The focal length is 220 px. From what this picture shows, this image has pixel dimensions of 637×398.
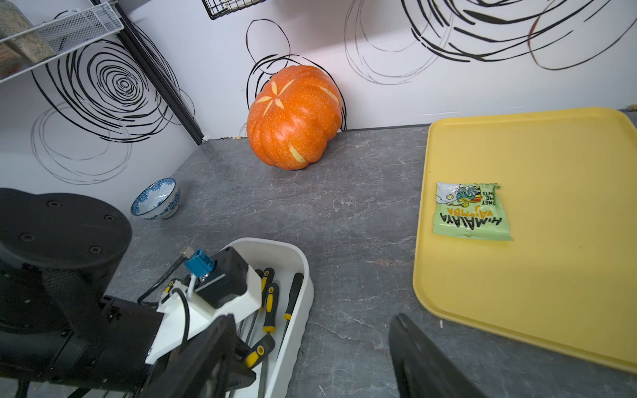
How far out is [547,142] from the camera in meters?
0.361

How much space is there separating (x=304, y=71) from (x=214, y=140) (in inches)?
19.30

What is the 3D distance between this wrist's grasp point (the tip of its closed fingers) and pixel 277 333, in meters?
0.244

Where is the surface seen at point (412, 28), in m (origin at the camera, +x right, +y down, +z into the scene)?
(0.193, -0.305, 0.428)

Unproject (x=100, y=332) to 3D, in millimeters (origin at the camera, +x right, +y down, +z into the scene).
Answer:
(-151, 89, 158)

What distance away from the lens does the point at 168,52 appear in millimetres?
679

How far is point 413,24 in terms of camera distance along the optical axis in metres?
0.424

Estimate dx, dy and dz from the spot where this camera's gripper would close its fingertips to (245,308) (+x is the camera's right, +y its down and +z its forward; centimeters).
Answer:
(-5.3, 3.1, 8.1)

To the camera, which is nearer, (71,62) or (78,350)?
(78,350)

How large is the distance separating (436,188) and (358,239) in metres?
0.155

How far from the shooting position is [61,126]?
0.551 metres

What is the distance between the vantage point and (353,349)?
26.7 cm

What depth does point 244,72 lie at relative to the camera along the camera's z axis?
627 millimetres

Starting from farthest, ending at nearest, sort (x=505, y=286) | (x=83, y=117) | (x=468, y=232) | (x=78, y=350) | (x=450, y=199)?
(x=83, y=117)
(x=450, y=199)
(x=468, y=232)
(x=505, y=286)
(x=78, y=350)

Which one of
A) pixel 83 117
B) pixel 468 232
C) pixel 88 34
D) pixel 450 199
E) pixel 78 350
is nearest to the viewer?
pixel 78 350

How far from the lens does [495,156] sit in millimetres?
378

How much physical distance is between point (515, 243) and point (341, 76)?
0.454 metres

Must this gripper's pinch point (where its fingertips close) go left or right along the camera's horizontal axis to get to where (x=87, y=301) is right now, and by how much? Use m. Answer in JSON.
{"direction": "left", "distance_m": 0.140}

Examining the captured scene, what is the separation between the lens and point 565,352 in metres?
0.209

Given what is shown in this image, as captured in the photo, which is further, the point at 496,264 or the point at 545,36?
the point at 545,36

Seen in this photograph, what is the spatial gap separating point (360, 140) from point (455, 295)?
36.1 cm

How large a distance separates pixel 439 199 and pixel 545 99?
30.0cm

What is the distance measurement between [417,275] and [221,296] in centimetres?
23.9

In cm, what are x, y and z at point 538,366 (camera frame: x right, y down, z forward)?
(21.8, 15.1, 21.3)

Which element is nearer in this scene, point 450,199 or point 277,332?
point 277,332

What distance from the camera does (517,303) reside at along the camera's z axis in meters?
0.246

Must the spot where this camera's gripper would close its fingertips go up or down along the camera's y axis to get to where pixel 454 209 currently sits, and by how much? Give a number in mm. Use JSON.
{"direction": "up", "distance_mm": 35}
